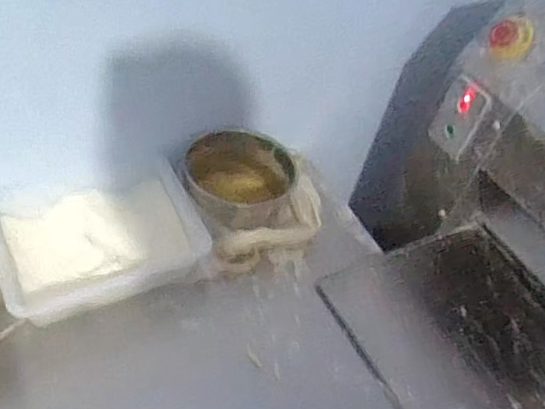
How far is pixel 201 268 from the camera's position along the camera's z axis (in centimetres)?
87.8

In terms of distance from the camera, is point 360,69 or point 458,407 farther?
point 360,69

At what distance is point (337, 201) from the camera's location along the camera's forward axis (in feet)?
3.416

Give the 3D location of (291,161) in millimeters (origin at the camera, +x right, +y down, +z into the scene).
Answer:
(30, -74, 960)

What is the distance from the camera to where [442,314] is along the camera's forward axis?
91.8cm

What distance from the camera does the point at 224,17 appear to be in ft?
3.018

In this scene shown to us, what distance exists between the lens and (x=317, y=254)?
3.152 ft

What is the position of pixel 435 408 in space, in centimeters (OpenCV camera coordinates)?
(23.6, 30.2, 81.7)

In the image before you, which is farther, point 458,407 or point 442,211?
point 442,211

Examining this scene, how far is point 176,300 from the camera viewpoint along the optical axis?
852 millimetres

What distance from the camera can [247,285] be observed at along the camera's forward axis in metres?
0.894

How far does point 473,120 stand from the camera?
34.99 inches

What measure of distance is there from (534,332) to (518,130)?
330 millimetres

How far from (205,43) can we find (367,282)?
1.588 feet

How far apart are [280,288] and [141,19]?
19.48 inches

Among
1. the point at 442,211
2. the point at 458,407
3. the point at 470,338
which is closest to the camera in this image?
the point at 458,407

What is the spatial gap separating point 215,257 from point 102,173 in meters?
0.242

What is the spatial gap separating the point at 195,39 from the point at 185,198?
265 millimetres

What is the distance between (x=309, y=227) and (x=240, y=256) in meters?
0.136

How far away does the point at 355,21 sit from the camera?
1.028 meters

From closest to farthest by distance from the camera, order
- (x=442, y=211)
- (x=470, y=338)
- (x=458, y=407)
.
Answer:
1. (x=458, y=407)
2. (x=470, y=338)
3. (x=442, y=211)

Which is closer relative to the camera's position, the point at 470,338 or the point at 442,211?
the point at 470,338

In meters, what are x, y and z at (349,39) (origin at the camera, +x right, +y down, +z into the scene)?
(0.139, -0.307, 1.039)
